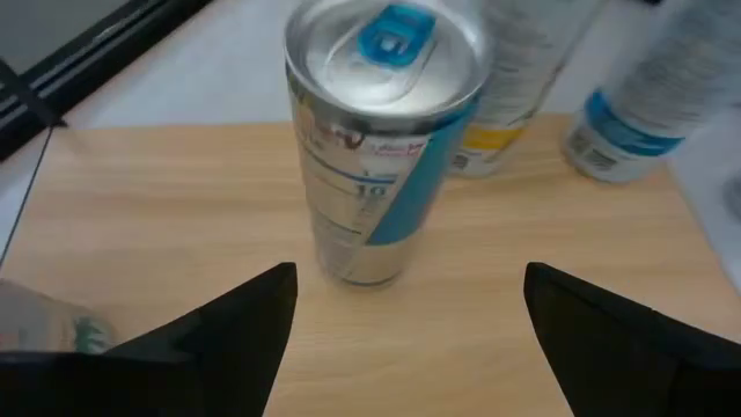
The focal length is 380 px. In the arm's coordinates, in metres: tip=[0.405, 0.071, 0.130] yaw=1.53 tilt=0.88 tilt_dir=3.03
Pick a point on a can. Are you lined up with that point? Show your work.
Can: pixel (673, 85)
Going straight down, the gripper lands at: (378, 343)
Offset right in the picture ~ 0.135 m
Offset up in the picture ~ 0.105 m
Picture right, in the arm's axes = (cos(yaw), sin(yaw)) = (cos(1.53), sin(1.53)) = (0.041, 0.999)
Picture up, in the arm's axes = (-sin(yaw), cos(yaw)) = (-0.999, 0.041)
Move = offset right * picture right + offset up * picture up = 0.135 * (0.041, 0.999) + 0.105 * (-0.999, 0.041) = (-0.099, 0.139) m
New position = tip + move = (0.405, 0.071) + (-0.099, 0.139) = (0.306, 0.210) m
Length of the move = sqrt((-0.099)**2 + 0.139**2) = 0.171 m
Lined up (within 0.02 m)? 0.171 >= 0.02, so no
